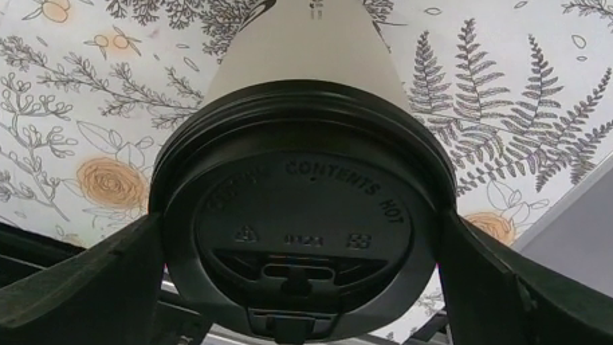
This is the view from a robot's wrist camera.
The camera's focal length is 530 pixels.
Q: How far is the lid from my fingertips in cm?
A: About 2.1 cm.
